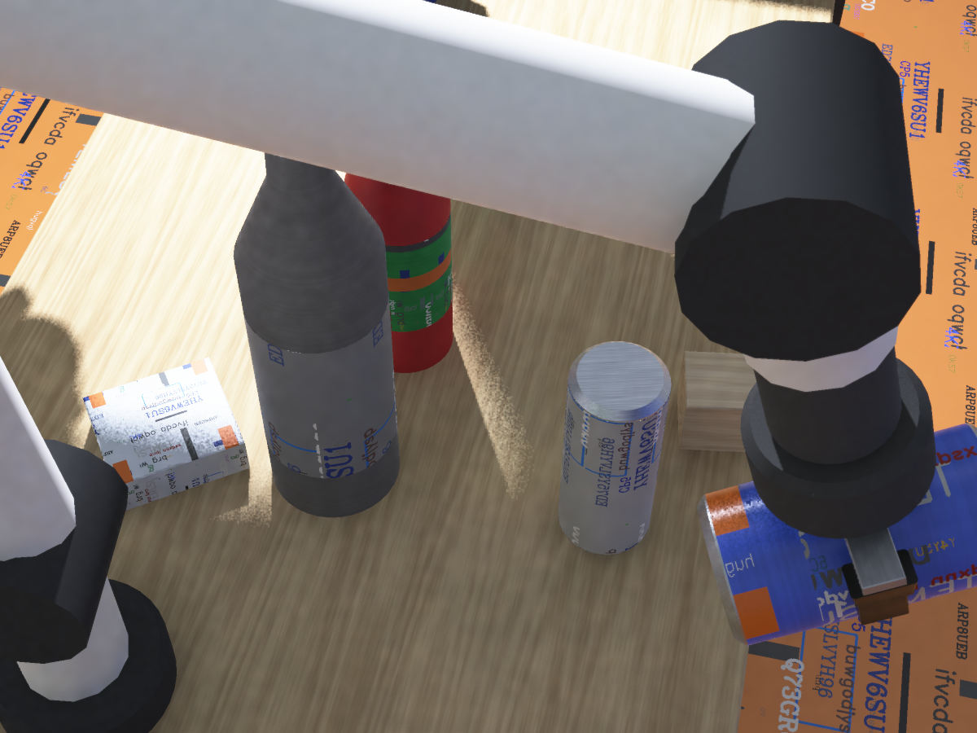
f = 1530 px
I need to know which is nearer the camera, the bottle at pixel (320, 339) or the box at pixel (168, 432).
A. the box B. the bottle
B
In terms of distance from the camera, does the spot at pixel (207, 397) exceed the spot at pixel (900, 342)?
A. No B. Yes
A
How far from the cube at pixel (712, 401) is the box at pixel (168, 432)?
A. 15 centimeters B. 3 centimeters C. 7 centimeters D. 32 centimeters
D
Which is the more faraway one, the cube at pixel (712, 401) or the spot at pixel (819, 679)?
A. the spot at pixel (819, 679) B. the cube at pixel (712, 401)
A
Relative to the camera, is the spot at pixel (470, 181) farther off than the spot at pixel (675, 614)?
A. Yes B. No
B
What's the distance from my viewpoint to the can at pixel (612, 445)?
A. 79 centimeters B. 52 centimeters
A
